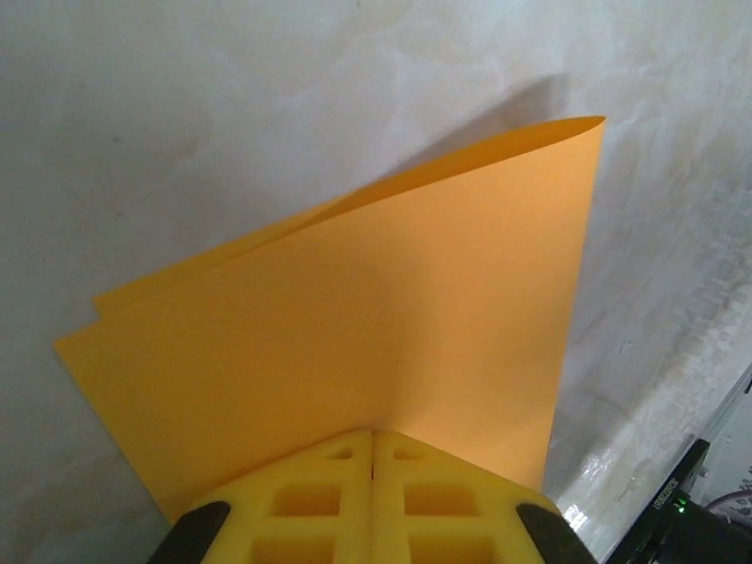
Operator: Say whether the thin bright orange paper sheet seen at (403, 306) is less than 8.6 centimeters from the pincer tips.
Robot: yes
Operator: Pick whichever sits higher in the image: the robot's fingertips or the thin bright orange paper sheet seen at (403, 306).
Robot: the thin bright orange paper sheet seen at (403, 306)
